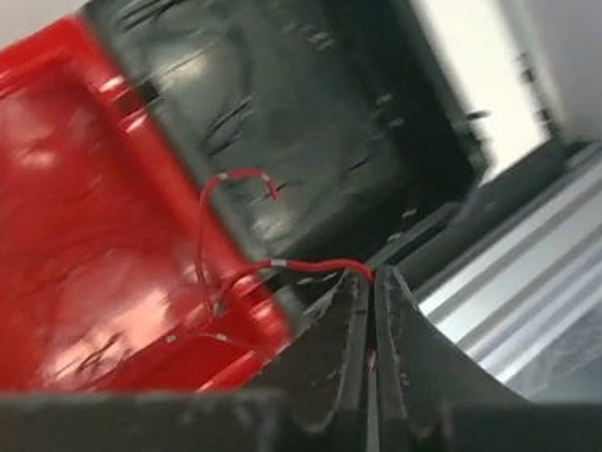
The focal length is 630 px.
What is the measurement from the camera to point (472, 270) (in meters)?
0.392

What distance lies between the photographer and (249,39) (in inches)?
12.16

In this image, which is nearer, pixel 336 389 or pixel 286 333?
pixel 336 389

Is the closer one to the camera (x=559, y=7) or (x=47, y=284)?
(x=47, y=284)

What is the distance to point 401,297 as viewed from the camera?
0.116 meters

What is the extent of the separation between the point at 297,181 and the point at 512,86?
15.3 cm

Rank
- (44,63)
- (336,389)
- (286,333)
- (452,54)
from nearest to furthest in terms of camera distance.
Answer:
1. (336,389)
2. (44,63)
3. (286,333)
4. (452,54)

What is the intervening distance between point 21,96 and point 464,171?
198 mm

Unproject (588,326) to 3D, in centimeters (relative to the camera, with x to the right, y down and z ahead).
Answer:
(20.5, 7.2, 43.1)

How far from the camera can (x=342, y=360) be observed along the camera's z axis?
0.292 ft

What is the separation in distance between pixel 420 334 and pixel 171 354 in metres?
0.246

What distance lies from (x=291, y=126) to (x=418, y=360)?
0.820 ft

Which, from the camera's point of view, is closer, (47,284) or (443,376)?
(443,376)

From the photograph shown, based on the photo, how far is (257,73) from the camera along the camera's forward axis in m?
0.315

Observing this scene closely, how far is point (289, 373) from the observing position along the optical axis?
8.6 cm

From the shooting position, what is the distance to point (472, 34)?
1.183ft

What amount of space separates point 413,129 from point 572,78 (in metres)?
0.185

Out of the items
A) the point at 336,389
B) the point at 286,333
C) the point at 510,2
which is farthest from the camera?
the point at 510,2

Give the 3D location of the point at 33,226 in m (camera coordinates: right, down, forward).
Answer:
(-0.118, 0.000, 0.296)

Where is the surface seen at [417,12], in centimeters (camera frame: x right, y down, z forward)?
(4.9, -9.0, 25.8)

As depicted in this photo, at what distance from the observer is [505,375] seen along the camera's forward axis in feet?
1.348

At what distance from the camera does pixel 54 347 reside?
0.307 m

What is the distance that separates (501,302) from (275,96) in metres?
0.201
